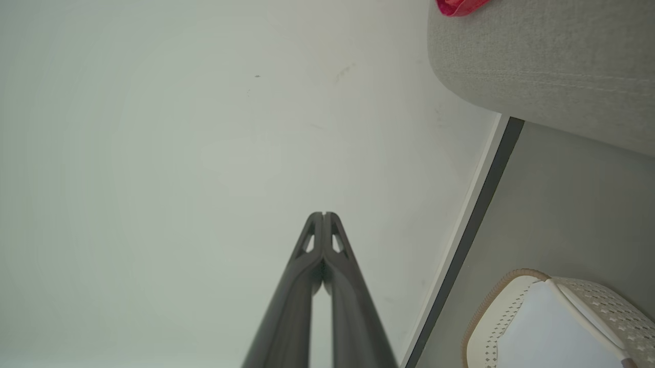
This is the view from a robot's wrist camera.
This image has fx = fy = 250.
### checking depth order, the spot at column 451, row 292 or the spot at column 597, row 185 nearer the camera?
The spot at column 597, row 185.

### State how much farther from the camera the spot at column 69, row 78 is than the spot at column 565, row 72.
11.4 inches.

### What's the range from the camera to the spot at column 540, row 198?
20.1 inches.

